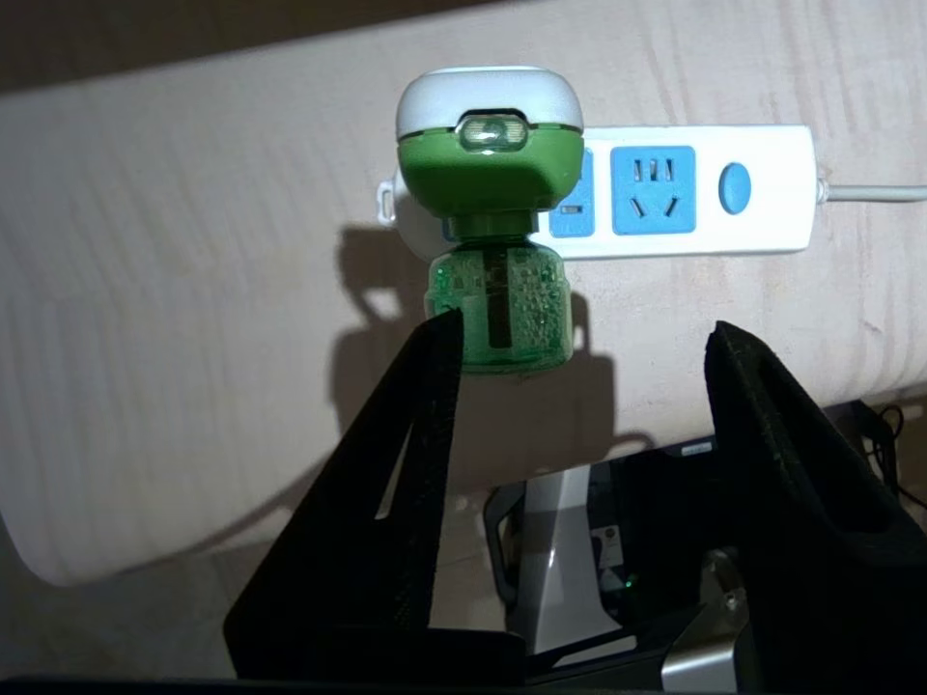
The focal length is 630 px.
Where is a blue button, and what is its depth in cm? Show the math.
Location: (737, 181)
Edges: (734, 163), (734, 213)
Span in pixels = 213 - 163 = 50 px
True span ≈ 2.0 cm
Distance from the camera = focal length × true span / span in pixels = 630 × 2.0 / 50 = 25.2 cm
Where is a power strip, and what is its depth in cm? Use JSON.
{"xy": [689, 189], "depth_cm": 24.9}
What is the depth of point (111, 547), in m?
0.274
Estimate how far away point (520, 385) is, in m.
0.286
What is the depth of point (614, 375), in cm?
28.9
